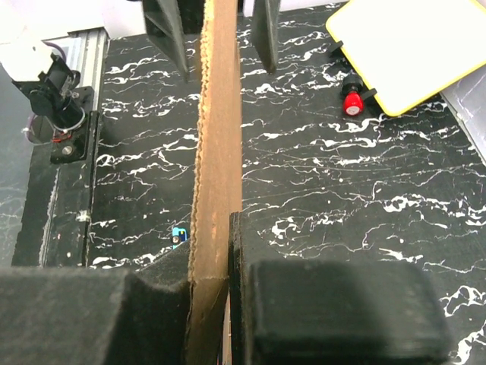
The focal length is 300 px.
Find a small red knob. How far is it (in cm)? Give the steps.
Position in the image: (353, 106)
Edge pixels: (353, 91), (353, 115)
Apparent size = 115 - 91 = 24 px
Real size: about 4.5 cm
Depth = focal length * real size / apparent size = 300 * 4.5 / 24 = 56.2 cm
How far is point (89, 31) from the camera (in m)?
0.776
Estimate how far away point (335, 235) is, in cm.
47.9
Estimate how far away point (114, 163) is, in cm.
57.3
